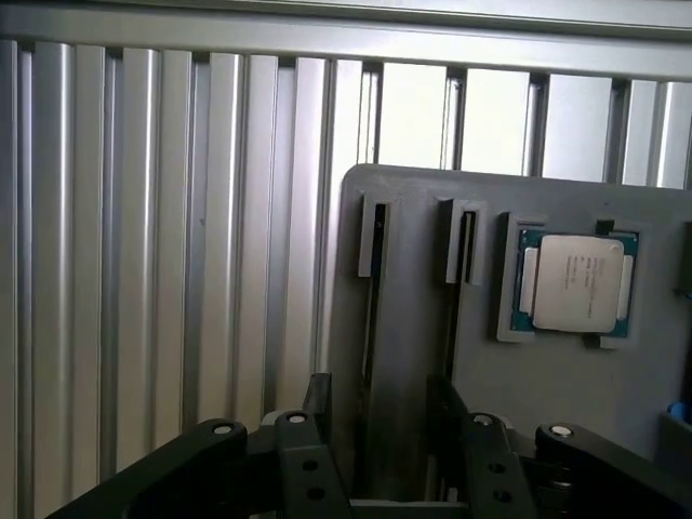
Give me the range from the camera to the spot at pixel column 254, row 380.

20.8 centimeters

Give the 3D distance separating the spot at pixel column 449, row 370 and the spot at pixel column 641, row 44.

18.1 centimeters

What is the depth value of the flat grey plastic parts holder seen at column 561, row 411?

20.2 centimeters

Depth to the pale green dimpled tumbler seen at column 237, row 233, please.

I can't find the pale green dimpled tumbler in this picture.

